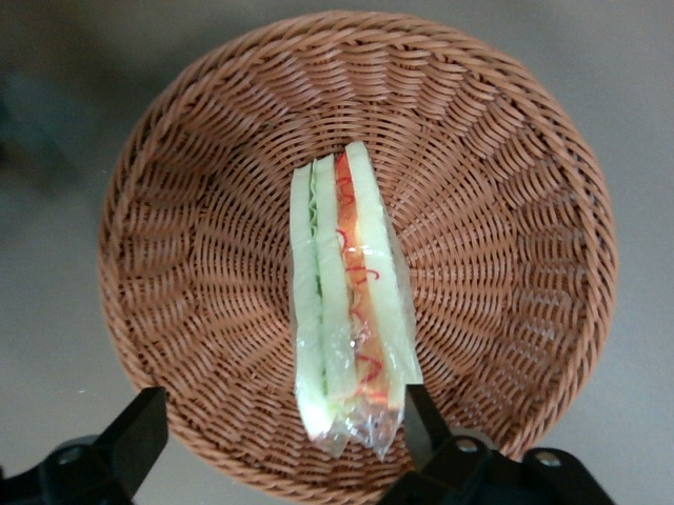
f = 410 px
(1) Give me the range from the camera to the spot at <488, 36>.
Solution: 26 cm
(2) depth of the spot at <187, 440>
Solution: 26 cm
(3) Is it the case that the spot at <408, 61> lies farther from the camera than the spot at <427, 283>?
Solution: No
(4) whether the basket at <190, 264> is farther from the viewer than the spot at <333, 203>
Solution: Yes
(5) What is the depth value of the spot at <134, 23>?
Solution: 26 cm
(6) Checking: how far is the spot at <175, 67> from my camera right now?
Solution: 27 cm
